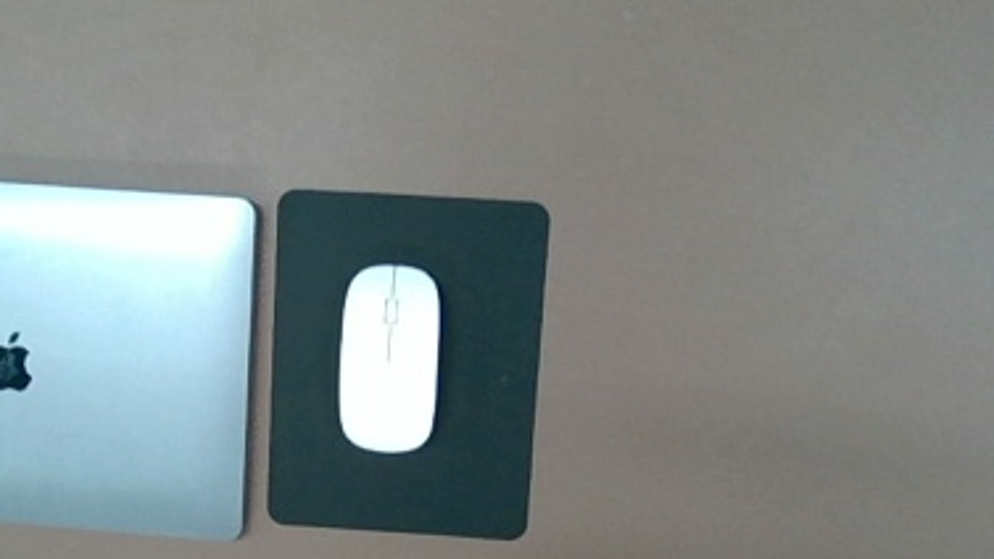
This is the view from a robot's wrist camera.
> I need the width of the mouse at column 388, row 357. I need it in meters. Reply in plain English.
The breadth of the mouse at column 388, row 357 is about 0.059 meters.
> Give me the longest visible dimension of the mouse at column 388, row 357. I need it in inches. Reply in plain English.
In the real world, the longest dimension of the mouse at column 388, row 357 is about 4.5 inches.
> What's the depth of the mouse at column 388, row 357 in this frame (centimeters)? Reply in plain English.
The distance from the camera to the mouse at column 388, row 357 is 62.2 centimeters.
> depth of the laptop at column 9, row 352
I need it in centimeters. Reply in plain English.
The z-distance from the camera to the laptop at column 9, row 352 is 63.1 centimeters.
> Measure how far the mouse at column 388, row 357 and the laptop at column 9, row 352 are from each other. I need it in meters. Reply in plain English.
Measured in 3D, the distance from the mouse at column 388, row 357 to the laptop at column 9, row 352 is 0.236 meters.
